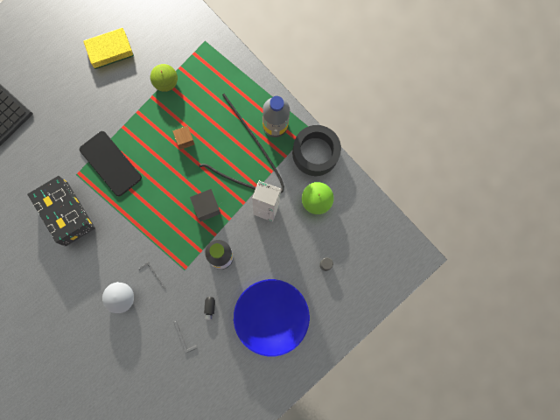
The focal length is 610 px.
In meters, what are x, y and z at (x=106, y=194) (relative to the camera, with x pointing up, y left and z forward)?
(0.035, 0.398, 1.389)

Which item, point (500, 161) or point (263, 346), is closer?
point (263, 346)

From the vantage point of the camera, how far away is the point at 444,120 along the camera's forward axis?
2387 mm

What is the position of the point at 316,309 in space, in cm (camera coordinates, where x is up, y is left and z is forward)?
(-22.2, -8.1, 135.6)

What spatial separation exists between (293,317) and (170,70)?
24.69 inches

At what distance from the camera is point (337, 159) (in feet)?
4.496

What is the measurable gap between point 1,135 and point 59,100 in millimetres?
154

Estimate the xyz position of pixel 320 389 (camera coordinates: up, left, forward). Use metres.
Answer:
(-0.648, -0.147, 2.186)

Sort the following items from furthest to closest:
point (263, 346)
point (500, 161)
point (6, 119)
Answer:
1. point (500, 161)
2. point (6, 119)
3. point (263, 346)

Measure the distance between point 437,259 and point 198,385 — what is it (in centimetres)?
60.4

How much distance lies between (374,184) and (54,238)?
2.367 ft

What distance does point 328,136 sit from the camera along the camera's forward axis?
1.380 metres

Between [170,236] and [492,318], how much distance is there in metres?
1.399

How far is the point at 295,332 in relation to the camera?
4.339 feet

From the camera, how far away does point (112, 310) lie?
4.235ft

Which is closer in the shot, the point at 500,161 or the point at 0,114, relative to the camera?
the point at 0,114

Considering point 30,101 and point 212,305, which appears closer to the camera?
point 212,305

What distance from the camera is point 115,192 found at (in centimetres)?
138.2

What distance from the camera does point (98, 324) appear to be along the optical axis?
1.336m

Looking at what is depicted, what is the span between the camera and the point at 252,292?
1327 millimetres

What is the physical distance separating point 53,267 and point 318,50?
1472 millimetres

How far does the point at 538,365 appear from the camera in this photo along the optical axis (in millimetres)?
2224

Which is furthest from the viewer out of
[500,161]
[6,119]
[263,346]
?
[500,161]
